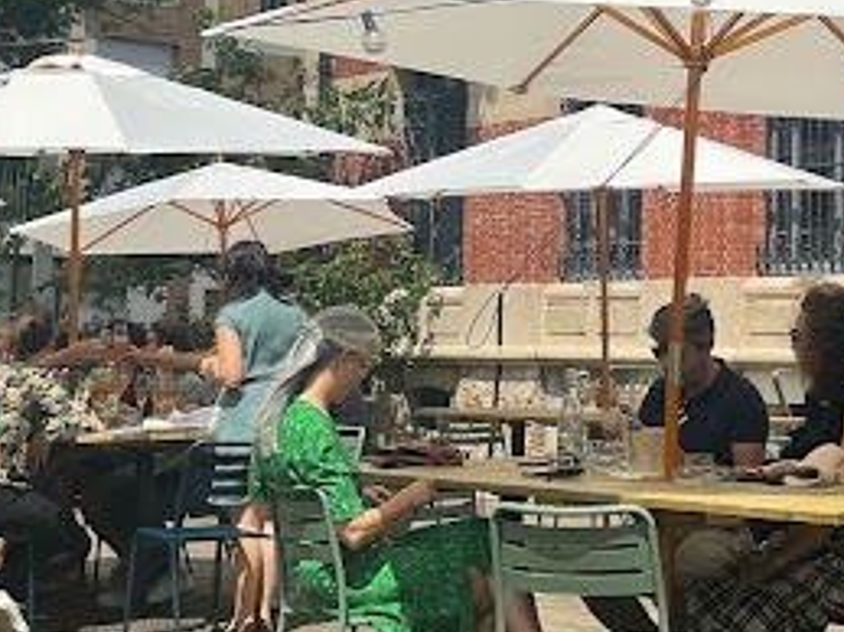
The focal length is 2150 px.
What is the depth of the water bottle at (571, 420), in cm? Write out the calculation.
Opposite edges: (576, 372), (569, 469)
Real size ≈ 34.8 cm
Apparent size = sqrt((576 - 569)^2 + (469 - 372)^2) = 97 px
Distance = focal length * real size / apparent size = 2150 * 34.8 / 97 = 771.3 cm
